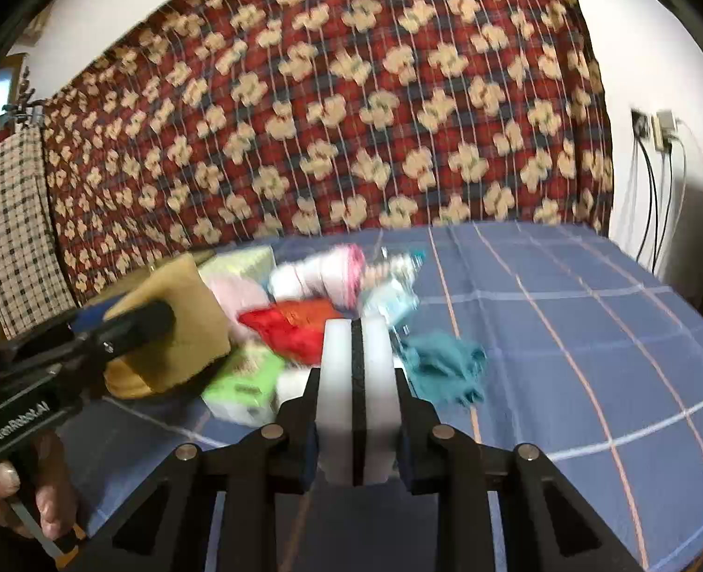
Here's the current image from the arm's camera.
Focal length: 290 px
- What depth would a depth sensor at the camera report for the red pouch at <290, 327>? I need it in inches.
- roughly 6.9 inches
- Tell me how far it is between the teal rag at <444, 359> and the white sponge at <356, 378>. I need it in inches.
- roughly 3.5 inches
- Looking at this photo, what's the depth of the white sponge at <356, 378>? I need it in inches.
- roughly 3.7 inches
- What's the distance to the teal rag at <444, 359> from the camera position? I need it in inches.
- roughly 6.5 inches
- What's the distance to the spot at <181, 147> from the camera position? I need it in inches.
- roughly 19.6 inches
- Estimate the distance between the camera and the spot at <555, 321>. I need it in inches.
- roughly 8.3 inches
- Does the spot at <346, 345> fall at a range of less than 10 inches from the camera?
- yep
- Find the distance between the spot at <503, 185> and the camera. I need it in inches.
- roughly 18.7 inches
